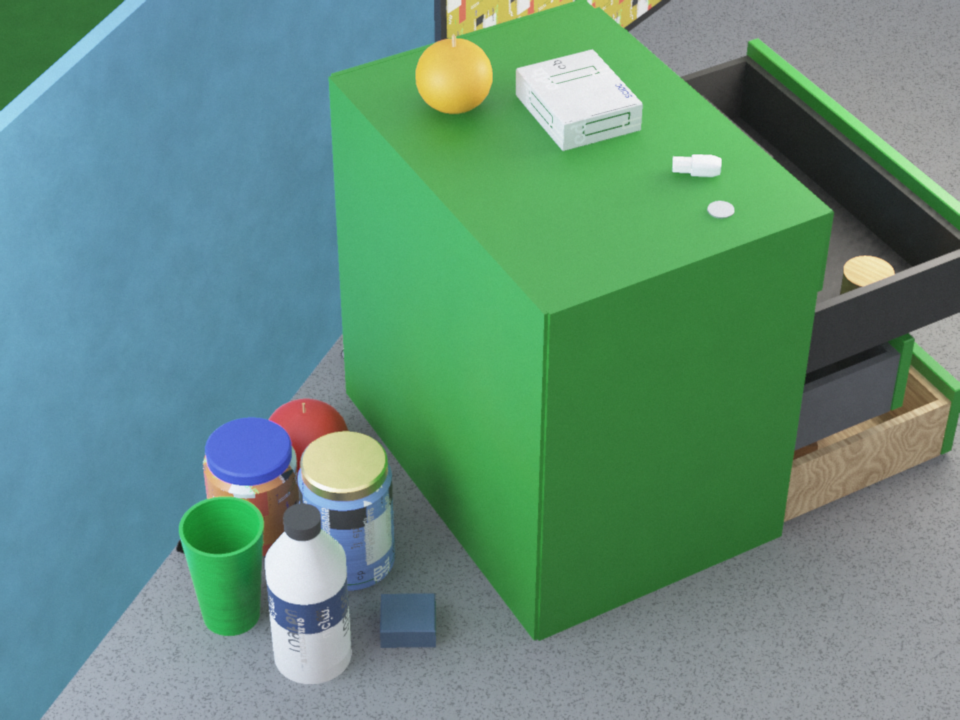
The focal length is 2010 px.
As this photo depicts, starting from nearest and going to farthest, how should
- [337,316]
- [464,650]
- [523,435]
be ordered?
[523,435], [464,650], [337,316]

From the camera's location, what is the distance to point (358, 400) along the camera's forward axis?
6.333 feet

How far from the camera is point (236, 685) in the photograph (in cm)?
168.3

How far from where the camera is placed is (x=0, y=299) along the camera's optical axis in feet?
6.875

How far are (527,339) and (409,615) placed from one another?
0.316 m

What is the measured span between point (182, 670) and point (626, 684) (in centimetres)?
37.4

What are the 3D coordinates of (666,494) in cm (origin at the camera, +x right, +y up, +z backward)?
(15.7, -11.3, -168.7)

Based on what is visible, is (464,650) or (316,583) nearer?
(316,583)

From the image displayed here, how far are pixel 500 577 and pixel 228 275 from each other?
0.948 metres

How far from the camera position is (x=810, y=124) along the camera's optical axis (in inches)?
73.90

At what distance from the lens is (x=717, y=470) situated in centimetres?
170.4

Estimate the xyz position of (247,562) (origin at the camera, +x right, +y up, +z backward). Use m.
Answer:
(-0.192, -0.168, -1.663)

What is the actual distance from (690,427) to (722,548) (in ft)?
0.577

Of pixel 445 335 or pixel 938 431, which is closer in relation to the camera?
pixel 445 335

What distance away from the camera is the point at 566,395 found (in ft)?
5.066

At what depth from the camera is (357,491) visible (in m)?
1.683

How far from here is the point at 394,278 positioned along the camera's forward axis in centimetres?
173.4

